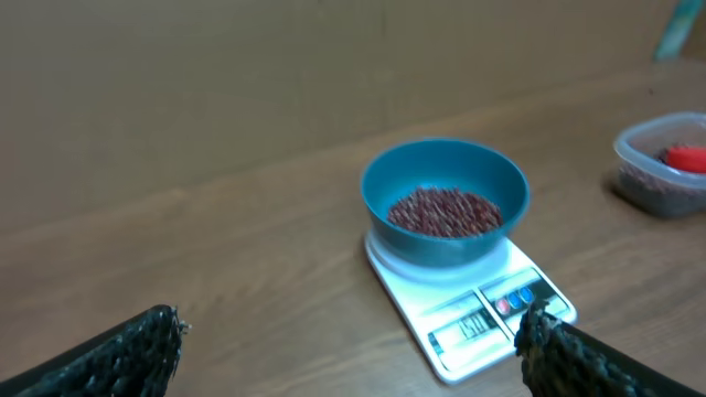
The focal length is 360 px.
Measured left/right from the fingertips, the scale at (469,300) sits 12 centimeters to the right.
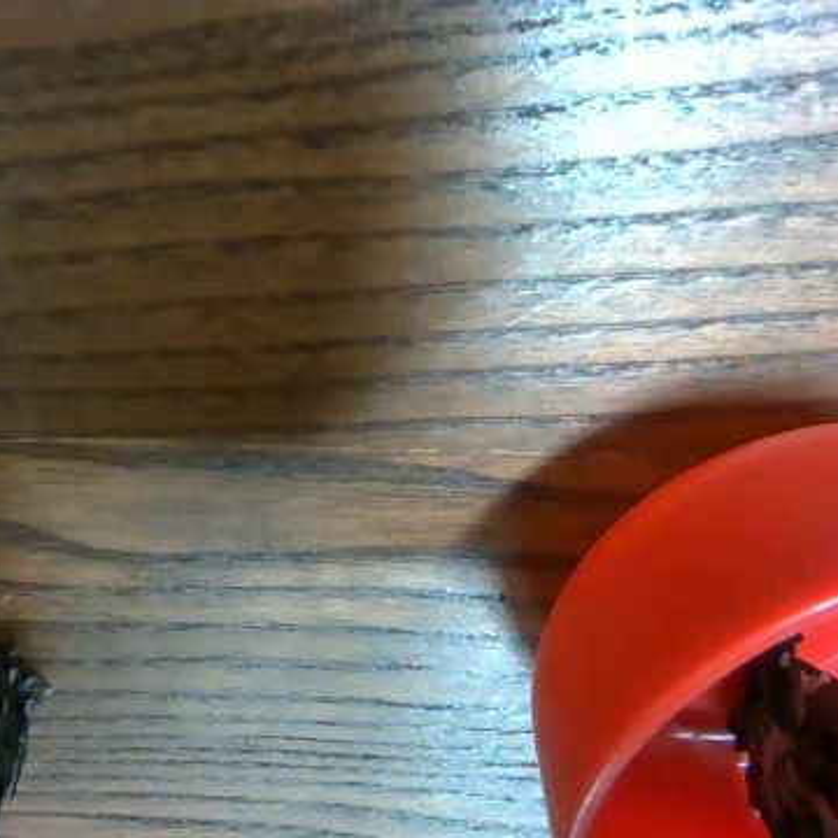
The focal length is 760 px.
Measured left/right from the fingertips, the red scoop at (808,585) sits 4 centimeters to the right.
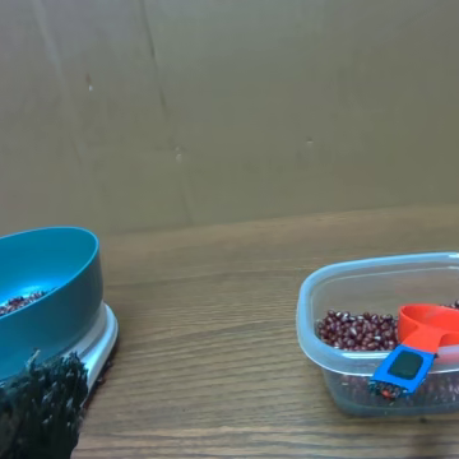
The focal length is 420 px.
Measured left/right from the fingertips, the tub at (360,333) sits 6 centimeters to the right.
